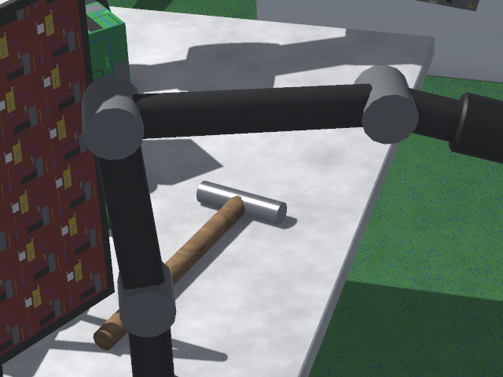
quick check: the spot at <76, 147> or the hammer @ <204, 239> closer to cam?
The spot at <76, 147>

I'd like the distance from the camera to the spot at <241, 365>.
6ft

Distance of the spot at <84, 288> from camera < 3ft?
Nope

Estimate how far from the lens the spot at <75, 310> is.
6ft

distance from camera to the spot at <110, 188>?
5ft

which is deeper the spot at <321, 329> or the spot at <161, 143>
The spot at <161, 143>

